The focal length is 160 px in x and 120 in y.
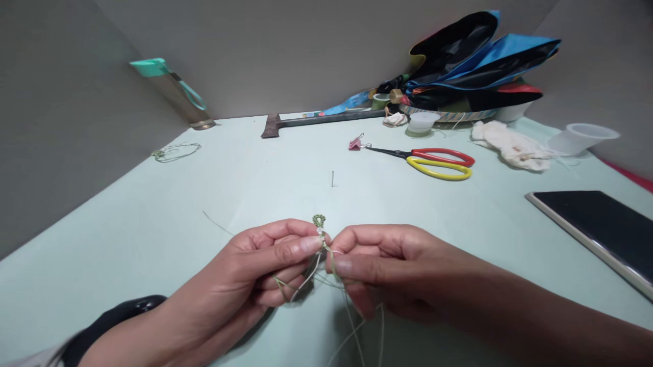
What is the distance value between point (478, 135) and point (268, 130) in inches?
16.30

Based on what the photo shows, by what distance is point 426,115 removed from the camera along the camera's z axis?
29.2cm

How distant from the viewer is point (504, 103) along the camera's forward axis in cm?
28.8

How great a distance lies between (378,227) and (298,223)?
0.07 m

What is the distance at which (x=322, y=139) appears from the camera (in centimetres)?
34.3

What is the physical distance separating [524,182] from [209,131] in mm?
628

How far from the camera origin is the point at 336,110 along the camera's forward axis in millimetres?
424

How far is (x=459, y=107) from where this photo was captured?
1.018ft

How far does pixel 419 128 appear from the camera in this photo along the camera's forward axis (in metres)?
0.30

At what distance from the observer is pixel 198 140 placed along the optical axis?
0.39 m

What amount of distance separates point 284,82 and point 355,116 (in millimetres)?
462

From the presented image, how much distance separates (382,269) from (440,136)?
0.35m

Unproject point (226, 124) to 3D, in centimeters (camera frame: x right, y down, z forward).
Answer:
(-26.0, -22.1, 45.4)

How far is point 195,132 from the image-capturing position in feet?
1.40

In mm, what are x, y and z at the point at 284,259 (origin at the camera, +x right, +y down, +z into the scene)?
(-23, 70, 111)

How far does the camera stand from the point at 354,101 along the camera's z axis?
1.328 ft

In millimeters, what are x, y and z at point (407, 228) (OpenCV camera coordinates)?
(67, 45, 121)

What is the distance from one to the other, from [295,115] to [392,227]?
1.496 ft
